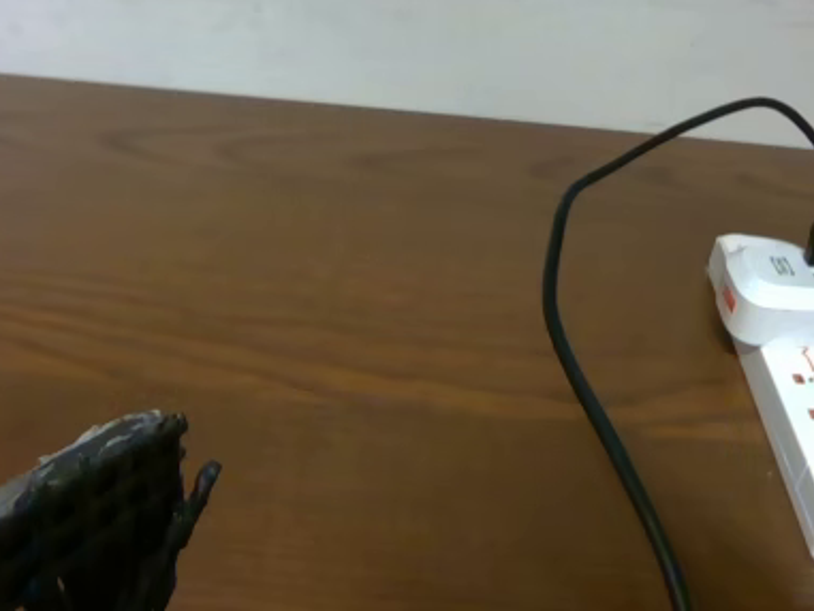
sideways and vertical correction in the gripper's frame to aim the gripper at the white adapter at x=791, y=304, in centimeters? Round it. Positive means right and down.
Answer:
(13, 10)
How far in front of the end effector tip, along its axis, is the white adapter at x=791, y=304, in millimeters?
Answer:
213
